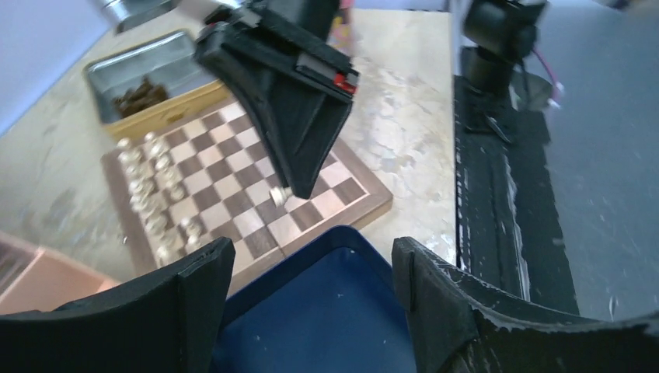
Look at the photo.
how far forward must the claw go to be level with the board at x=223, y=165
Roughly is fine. The board at x=223, y=165 is 23 centimetres ahead.
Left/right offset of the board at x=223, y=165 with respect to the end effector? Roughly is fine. 14 centimetres left, approximately.
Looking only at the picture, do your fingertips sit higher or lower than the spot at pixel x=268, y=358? The fingertips are higher in the picture.
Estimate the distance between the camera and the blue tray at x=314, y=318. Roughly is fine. Close to 34 centimetres.
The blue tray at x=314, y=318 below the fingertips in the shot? Yes.
